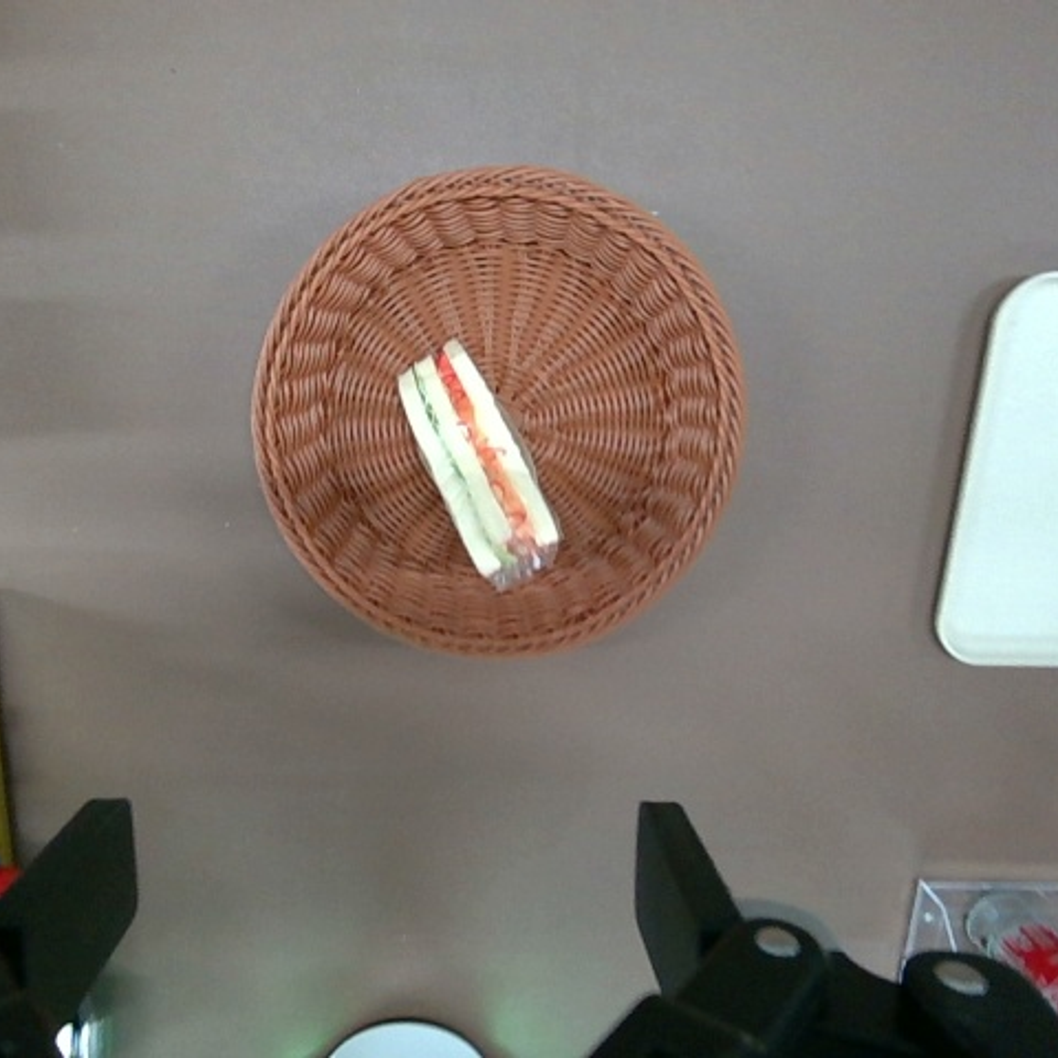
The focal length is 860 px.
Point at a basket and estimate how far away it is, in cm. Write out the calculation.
Location: (589, 318)
Endpoints: (254, 411), (743, 411)
Apparent span = 743 - 254 = 489 px
True span ≈ 29.2 cm
Depth = focal length × true span / apparent span = 860 × 29.2 / 489 = 51.4 cm
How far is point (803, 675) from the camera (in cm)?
61.6
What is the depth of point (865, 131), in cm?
51.8
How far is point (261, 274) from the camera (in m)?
0.542
